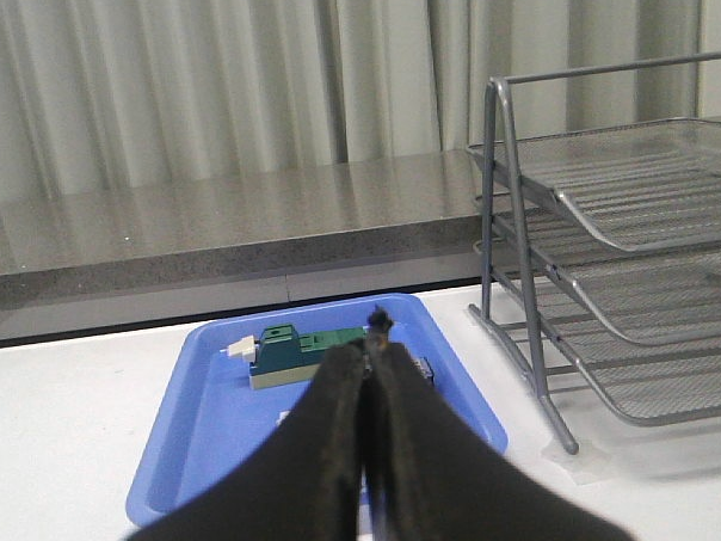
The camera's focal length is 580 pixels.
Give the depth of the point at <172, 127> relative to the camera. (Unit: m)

1.33

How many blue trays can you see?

There is one blue tray.

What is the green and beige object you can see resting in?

In the blue tray.

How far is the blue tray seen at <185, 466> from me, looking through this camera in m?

0.47

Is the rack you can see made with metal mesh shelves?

Yes, it is.

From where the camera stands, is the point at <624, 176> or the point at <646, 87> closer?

point at <624, 176>

